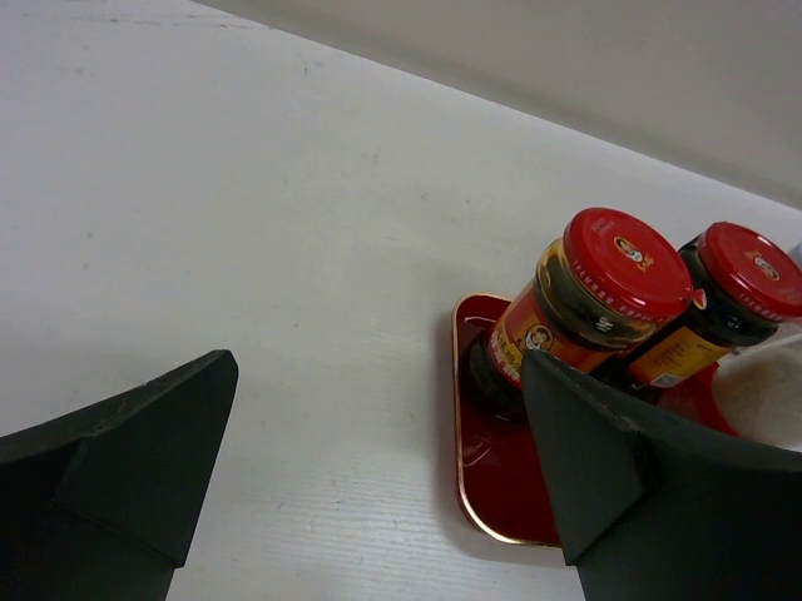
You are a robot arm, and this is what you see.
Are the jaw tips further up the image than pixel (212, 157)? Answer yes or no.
no
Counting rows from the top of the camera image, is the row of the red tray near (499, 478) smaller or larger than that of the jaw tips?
larger
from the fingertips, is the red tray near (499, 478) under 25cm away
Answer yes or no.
yes
